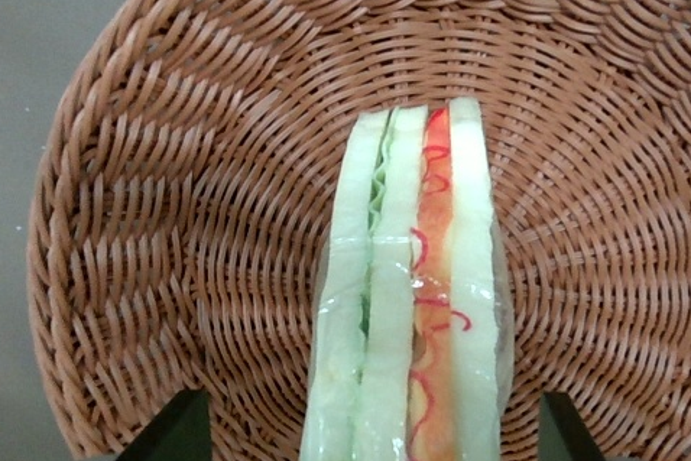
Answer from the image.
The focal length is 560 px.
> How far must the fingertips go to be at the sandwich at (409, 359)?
I'd put it at 2.7 cm.
